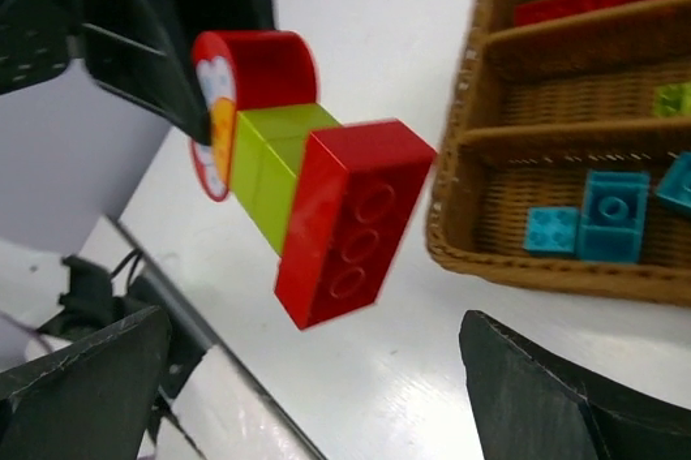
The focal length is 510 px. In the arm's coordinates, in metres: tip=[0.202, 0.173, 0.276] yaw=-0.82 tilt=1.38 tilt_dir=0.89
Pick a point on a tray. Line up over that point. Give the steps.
Tray: pixel (553, 106)
Where the gripper would land: (567, 423)
Offset right in the image ≈ 0.040 m (as if seen from straight overhead; perspective puts the point's pixel left of the landing spot)
Offset up in the image ≈ 0.236 m
Image right, in the arm's axes = (cos(yaw), sin(yaw)) = (cos(-0.82), sin(-0.82)) = (0.682, -0.731)
Image up, in the arm's axes = (-sin(yaw), cos(yaw)) = (0.731, 0.682)
Move = offset right * image right + offset up * image up = 0.040 * (0.682, -0.731) + 0.236 * (0.731, 0.682) = (0.200, 0.132) m
New position = tip + move = (0.202, 0.173) + (0.200, 0.132) = (0.402, 0.305) m
Length of the move = sqrt(0.200^2 + 0.132^2) = 0.240 m
Already lined up (within 0.02 m)? 0.240 >= 0.02, so no
